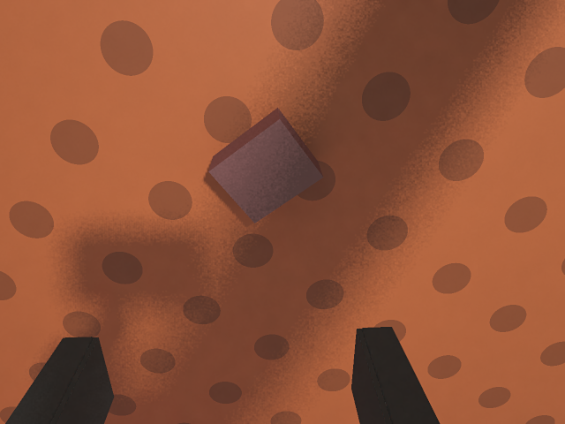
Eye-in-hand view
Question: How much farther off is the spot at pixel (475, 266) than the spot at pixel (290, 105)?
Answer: 2.1 in.

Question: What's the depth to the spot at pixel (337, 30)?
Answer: 7.6 in.

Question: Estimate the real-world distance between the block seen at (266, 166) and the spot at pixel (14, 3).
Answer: 5.2 in.

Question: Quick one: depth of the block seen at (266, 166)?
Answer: 7.9 in.

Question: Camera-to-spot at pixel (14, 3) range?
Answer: 7.1 in.

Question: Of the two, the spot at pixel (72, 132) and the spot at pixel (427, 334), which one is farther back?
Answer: The spot at pixel (427, 334).

